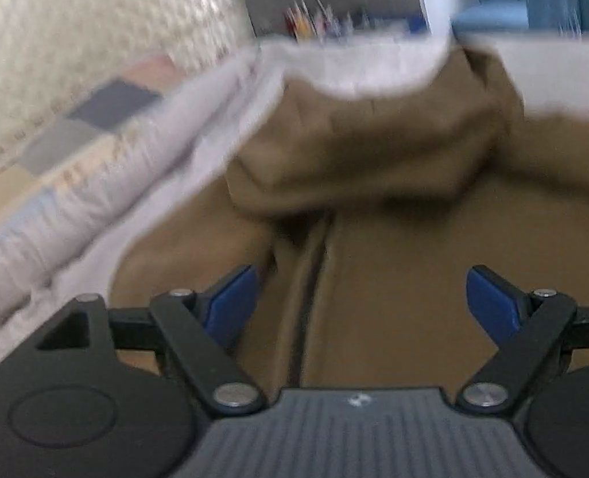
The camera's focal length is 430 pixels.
Quick one: the spot at column 31, row 100 nearer the lens than the spot at column 414, row 329?
A. No
B. Yes
A. No
What distance separates the spot at column 316, row 235 from the camera?
A. 1.04 m
B. 0.65 m
C. 0.40 m
C. 0.40 m
Tell me the distance between the camera and the spot at column 407, row 248.
A. 0.17 m
B. 0.08 m
C. 0.38 m
D. 0.83 m
C. 0.38 m
